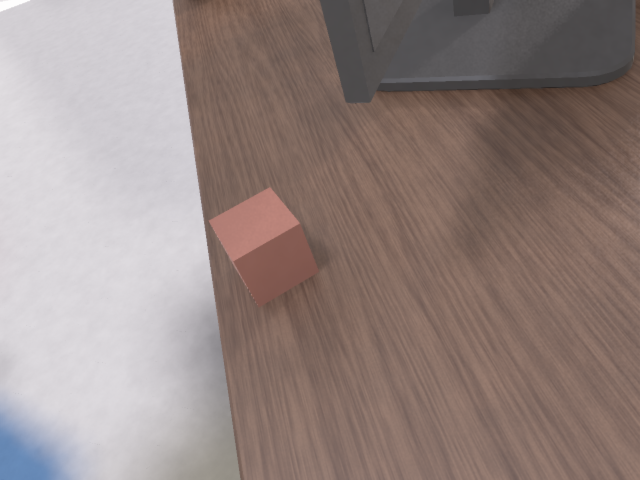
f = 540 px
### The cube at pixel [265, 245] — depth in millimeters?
241 mm

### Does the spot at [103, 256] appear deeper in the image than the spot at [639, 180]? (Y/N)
Y

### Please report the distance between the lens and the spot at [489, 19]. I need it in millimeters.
376 mm

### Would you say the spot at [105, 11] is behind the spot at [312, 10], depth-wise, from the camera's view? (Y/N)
Y

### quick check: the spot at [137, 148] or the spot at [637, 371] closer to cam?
the spot at [637, 371]

